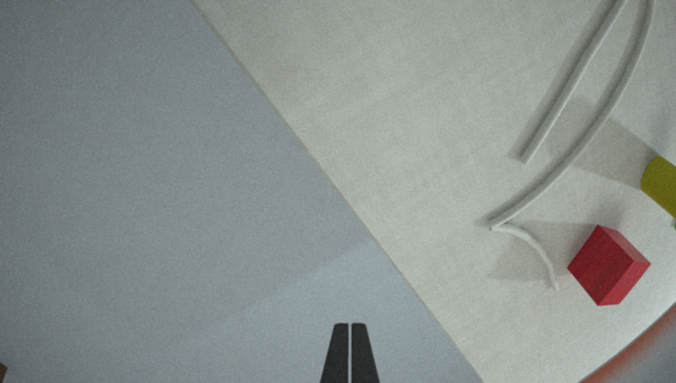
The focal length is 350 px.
| distance from camera to the cube at 607,266 | 20.7 centimeters |
| pixel 464,333 camera distance | 26.0 centimeters |
| viewer distance to pixel 571,104 | 16.0 centimeters |
| straight-line distance the cube at 607,266 to pixel 571,104 | 13.7 centimeters |
